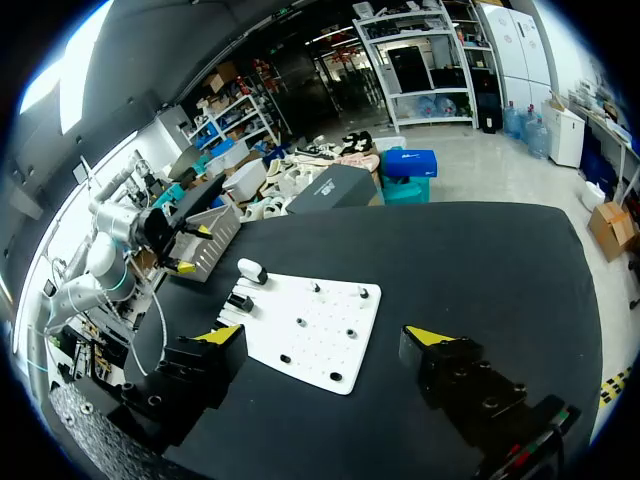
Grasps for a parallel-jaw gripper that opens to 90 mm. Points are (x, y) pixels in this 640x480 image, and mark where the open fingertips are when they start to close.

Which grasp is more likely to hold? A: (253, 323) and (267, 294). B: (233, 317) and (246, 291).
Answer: B

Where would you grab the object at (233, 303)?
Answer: [[241, 295], [245, 317]]

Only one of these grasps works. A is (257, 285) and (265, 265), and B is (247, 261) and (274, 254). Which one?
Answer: A

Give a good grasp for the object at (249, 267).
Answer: [[248, 289], [261, 260]]

